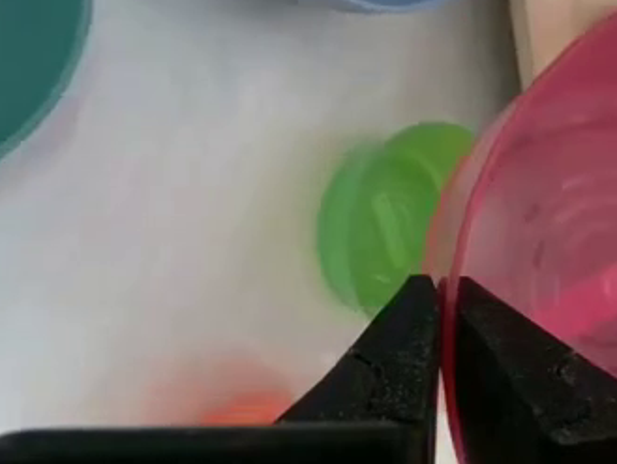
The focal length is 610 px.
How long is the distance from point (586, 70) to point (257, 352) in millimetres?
240

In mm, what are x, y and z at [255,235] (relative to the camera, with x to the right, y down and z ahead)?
(-26, 2, 322)

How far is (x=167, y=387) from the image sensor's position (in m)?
0.30

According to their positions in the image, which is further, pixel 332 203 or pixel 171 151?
pixel 332 203

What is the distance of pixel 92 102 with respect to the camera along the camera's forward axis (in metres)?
0.28

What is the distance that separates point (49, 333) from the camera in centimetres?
27.6

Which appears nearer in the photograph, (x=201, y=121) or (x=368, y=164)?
(x=201, y=121)

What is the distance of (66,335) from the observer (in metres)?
0.28

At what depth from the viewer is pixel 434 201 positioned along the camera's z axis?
378 millimetres

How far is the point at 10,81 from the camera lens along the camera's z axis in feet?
0.73

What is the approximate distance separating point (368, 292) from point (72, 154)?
17.3cm

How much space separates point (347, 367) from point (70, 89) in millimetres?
239

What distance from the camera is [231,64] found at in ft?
1.01

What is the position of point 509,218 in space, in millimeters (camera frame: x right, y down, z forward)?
(47, -3, 136)

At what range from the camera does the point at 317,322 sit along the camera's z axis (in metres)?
0.34

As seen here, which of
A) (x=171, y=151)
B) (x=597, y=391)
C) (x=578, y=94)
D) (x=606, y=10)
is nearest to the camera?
(x=597, y=391)

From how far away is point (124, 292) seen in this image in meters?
0.29

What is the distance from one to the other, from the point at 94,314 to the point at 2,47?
117mm

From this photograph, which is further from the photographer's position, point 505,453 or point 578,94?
point 578,94

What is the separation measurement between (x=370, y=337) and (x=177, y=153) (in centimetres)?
23.3

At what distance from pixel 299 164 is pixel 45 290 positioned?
0.442 ft

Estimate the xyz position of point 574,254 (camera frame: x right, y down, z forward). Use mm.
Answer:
(66, 6, 143)

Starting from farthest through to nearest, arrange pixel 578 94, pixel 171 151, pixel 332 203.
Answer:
1. pixel 332 203
2. pixel 171 151
3. pixel 578 94
